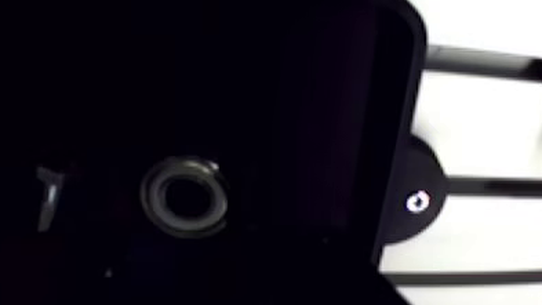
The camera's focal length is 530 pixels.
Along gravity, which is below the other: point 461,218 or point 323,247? Point 461,218
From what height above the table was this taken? ~159 mm
